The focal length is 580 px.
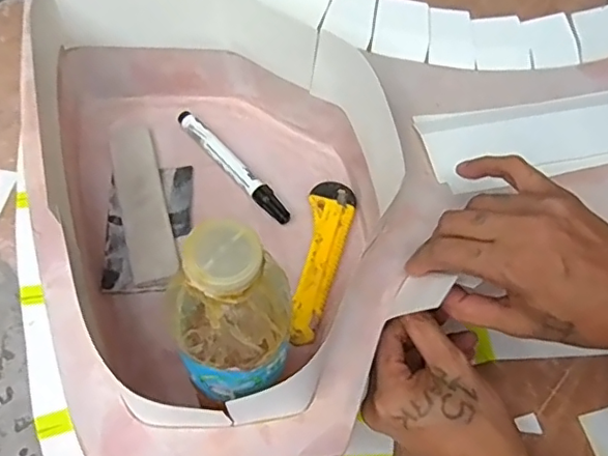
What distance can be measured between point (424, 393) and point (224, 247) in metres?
0.186

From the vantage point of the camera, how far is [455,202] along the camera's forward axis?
1.365ft

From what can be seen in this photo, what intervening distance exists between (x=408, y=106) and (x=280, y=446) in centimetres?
27.5

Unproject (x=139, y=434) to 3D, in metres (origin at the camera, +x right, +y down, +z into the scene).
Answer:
(-0.091, 0.114, 0.317)

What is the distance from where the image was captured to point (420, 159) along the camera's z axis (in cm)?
43.4

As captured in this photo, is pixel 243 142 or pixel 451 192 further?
pixel 243 142

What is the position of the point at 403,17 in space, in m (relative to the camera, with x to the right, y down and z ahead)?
(0.084, -0.179, 0.491)

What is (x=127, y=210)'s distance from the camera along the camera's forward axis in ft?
1.526

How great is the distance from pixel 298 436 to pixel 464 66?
0.336 metres

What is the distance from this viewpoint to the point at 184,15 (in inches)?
18.03

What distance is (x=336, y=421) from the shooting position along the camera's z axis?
33.1 cm

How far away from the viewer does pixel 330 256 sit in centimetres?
46.3

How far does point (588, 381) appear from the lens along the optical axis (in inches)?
19.46

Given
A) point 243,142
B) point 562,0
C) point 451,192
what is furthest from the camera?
point 562,0

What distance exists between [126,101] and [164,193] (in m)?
0.113

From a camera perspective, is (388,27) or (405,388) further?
(388,27)

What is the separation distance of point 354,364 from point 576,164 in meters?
0.240

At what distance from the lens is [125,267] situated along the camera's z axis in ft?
1.486

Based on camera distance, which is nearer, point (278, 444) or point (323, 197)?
point (278, 444)

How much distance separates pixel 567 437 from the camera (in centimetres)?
47.0

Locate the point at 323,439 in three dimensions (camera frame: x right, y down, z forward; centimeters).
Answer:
(1.1, 11.9, 32.4)

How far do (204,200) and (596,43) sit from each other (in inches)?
14.37

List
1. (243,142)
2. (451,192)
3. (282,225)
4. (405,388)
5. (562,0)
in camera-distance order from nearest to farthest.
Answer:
(405,388) → (451,192) → (282,225) → (243,142) → (562,0)
